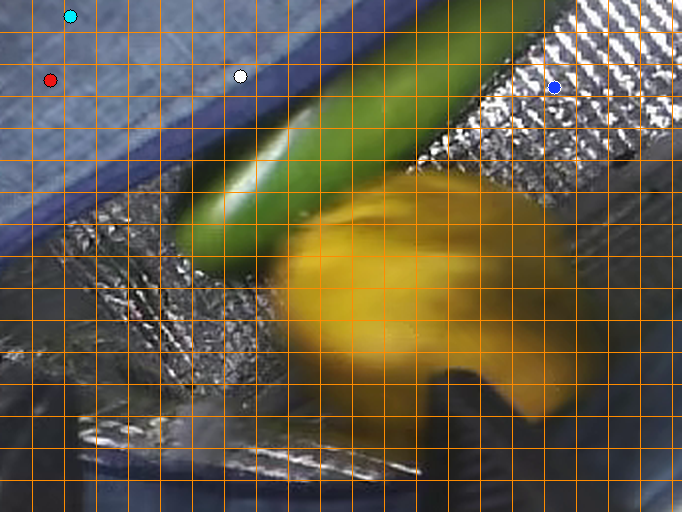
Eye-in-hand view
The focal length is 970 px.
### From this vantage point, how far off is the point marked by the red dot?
14.4 centimetres.

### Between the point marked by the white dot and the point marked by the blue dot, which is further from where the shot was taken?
The point marked by the blue dot.

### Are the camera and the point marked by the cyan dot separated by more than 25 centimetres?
No.

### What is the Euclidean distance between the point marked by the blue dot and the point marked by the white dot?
18.0 centimetres.

